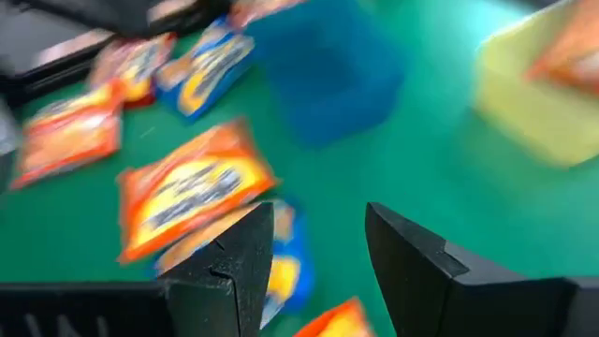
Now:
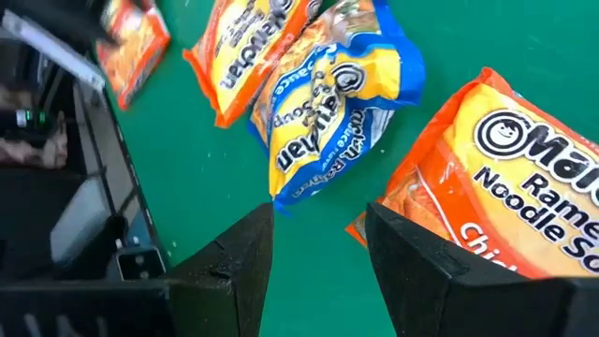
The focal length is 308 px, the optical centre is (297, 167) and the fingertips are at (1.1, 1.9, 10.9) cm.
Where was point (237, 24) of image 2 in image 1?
[185, 181]
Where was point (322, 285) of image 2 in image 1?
out of view
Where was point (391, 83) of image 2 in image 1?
[287, 288]
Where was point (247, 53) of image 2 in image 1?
[181, 207]
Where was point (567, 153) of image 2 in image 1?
out of view
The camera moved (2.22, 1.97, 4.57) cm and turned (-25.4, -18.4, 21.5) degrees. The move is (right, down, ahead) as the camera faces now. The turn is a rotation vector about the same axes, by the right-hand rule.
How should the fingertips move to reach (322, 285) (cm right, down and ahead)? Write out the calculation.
Same point in image 1: out of view, so can't triangulate
Depth by eye ~ 22.5 cm
Right of the camera = (x - centre x) * depth / focal length = (322 - 297) * 22.5 / 308 = 1.8 cm
Down from the camera = (y - centre y) * depth / focal length = (285 - 167) * 22.5 / 308 = 8.6 cm
Offset = (right, down, depth) - fingertips = (1.8, 8.6, 22.5) - (1.1, 1.9, 10.9) = (0.7, 6.7, 11.6) cm
Between the fingers? no
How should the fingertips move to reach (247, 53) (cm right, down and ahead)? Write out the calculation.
Same point in image 1: (181, 207)
Lens distortion: small
Without the rotation = (181, 207) rotated by (25.4, 18.4, -21.5) degrees = (279, 92)
Parallax in y = 92 - 53 = 39 px
Pixels from centre = 92 - 167 = -75 px
Depth = (focal length * move down - pixels from centre * move ahead) / parallax = (308 * 1.97 - (-75) * 4.57) / 39 = (606.76 - (-342.75)) / 39 = 949.51 / 39 = 24.3 cm
Right of the camera = (x - centre x) * depth / focal length = (247 - 297) * 24.3 / 308 = -3.9 cm
Down from the camera = (y - centre y) * depth / focal length = (53 - 167) * 24.3 / 308 = -9.0 cm
Offset = (right, down, depth) - fingertips = (-3.9, -9.0, 24.3) - (1.1, 1.9, 10.9) = (-5.0, -10.9, 13.4) cm
Between the fingers? no
